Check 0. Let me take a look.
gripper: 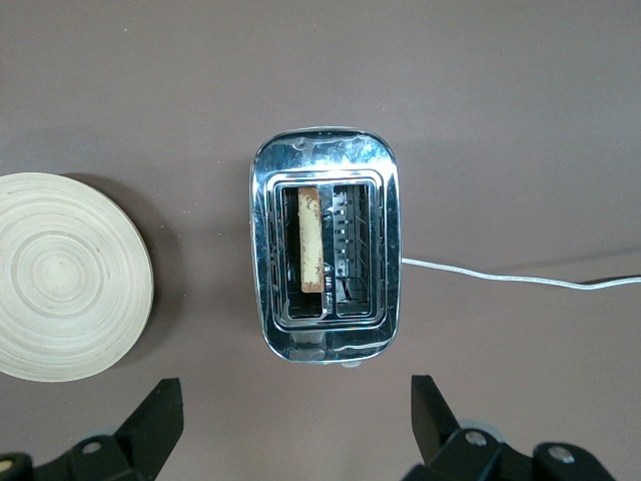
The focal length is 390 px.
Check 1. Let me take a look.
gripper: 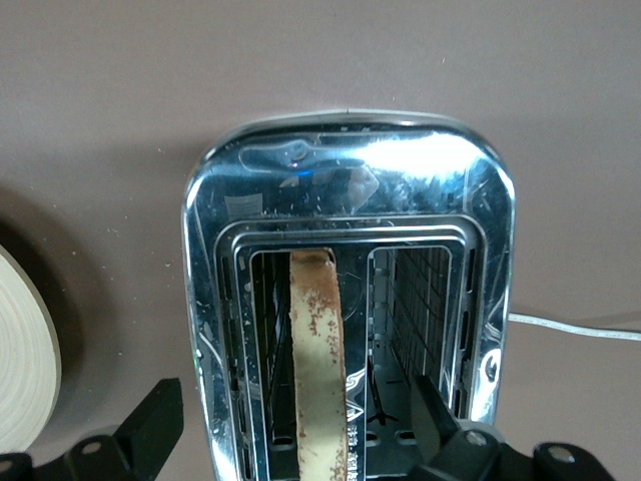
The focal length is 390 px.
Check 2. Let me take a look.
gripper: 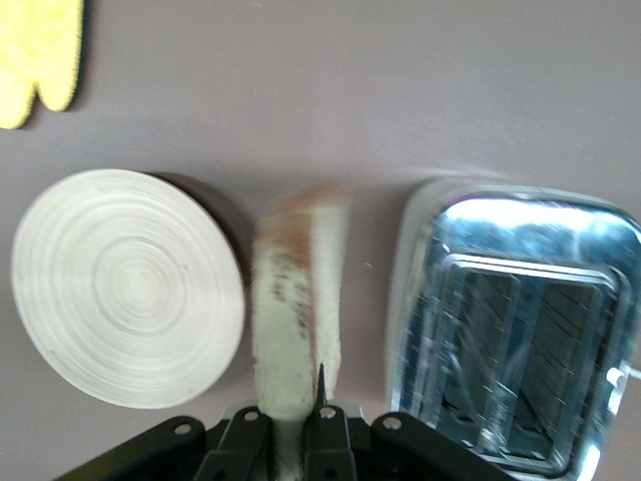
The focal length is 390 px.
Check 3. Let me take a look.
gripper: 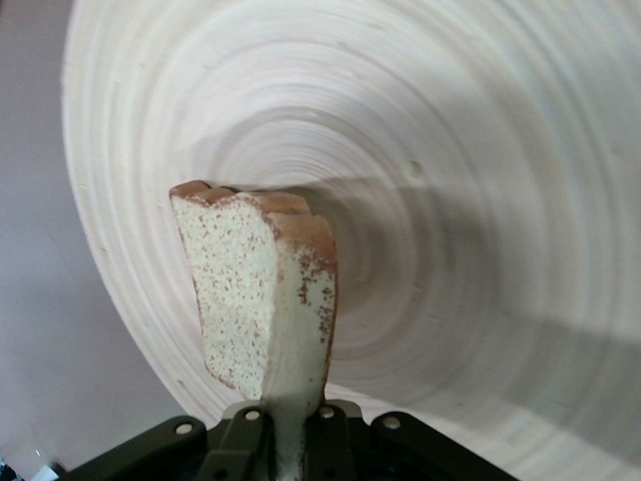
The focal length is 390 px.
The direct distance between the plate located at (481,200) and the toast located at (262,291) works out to eighty-four millimetres.
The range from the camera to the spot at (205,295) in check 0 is five hundred ninety-three millimetres.
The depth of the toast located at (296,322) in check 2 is one hundred sixteen millimetres.
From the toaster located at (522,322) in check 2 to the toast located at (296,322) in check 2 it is two hundred ten millimetres.
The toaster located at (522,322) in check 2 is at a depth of two hundred sixty-five millimetres.
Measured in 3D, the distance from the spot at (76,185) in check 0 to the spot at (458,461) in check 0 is five hundred ninety-one millimetres.
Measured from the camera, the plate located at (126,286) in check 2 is four hundred ninety-six millimetres away.
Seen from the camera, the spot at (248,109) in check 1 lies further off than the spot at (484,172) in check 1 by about one hundred sixty-three millimetres.
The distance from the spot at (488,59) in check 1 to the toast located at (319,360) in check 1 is two hundred ninety-five millimetres.
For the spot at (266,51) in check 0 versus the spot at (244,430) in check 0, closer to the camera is the spot at (266,51) in check 0.
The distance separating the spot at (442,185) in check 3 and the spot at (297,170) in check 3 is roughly sixty-one millimetres.
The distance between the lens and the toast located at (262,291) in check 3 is one hundred forty-six millimetres.
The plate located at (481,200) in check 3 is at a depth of one hundred twenty-nine millimetres.
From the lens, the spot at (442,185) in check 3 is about one hundred thirty-four millimetres away.
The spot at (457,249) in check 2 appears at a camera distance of two hundred fifty-seven millimetres.
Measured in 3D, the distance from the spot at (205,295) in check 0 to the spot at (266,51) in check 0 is three hundred sixty-seven millimetres.
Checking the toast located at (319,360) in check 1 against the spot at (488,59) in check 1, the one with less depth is the toast located at (319,360) in check 1.
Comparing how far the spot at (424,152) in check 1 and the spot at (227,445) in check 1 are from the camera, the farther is the spot at (227,445) in check 1.
